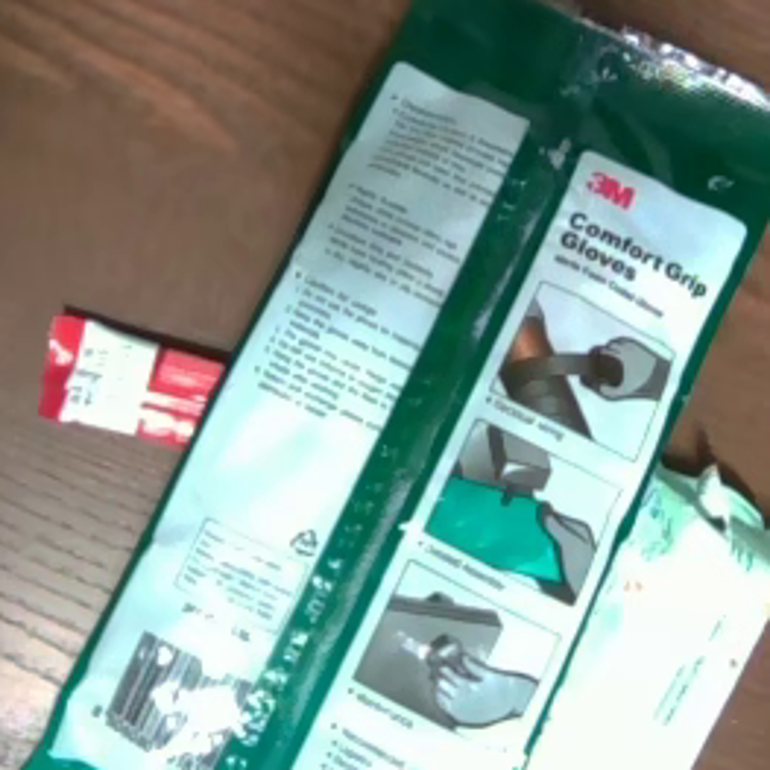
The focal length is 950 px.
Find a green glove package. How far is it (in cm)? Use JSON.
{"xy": [341, 630], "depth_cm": 28.3}
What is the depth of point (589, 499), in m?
0.290
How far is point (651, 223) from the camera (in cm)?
30.6
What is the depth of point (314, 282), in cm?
30.0
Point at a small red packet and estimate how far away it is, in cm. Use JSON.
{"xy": [133, 382], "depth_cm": 30.4}
